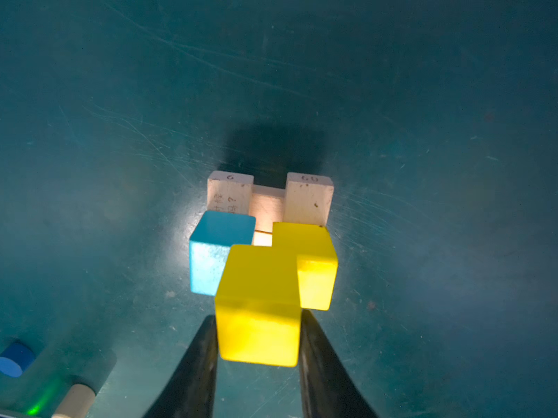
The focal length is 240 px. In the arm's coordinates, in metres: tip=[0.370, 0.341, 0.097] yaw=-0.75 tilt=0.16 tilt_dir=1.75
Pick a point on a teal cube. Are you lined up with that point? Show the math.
Teal cube: pixel (219, 239)
Spot straight below the gripper: (249, 325)
Offset right in the image ≈ -0.018 m
Offset up in the image ≈ 0.022 m
Image right, in the arm's axes = (cos(yaw), sin(yaw)) = (cos(-0.75), sin(-0.75)) = (0.732, -0.682)
Image up, in the arm's axes = (-sin(yaw), cos(yaw)) = (0.682, 0.732)
Move = offset right × image right + offset up × image up = -0.018 × (0.732, -0.682) + 0.022 × (0.682, 0.732) = (0.002, 0.028) m
Goal = tip + move = (0.370, 0.341) + (0.002, 0.028) = (0.372, 0.369) m
Length of the move = √(0.002² + 0.028²) = 0.028 m
Lined up (within 0.02 m)? 0.028 ≥ 0.02, so no
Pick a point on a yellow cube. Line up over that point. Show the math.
Yellow cube: pixel (313, 260)
Spot straight below the gripper: (249, 325)
Offset right in the image ≈ 0.027 m
Offset up in the image ≈ 0.015 m
Image right, in the arm's axes = (cos(yaw), sin(yaw)) = (cos(-0.75), sin(-0.75)) = (0.732, -0.682)
Image up, in the arm's axes = (-sin(yaw), cos(yaw)) = (0.682, 0.732)
Move = offset right × image right + offset up × image up = 0.027 × (0.732, -0.682) + 0.015 × (0.682, 0.732) = (0.030, -0.007) m
Goal = tip + move = (0.370, 0.341) + (0.030, -0.007) = (0.400, 0.334) m
Length of the move = √(0.030² + (-0.007)²) = 0.031 m
Already lined up (within 0.02 m)? 0.031 ≥ 0.02, so no
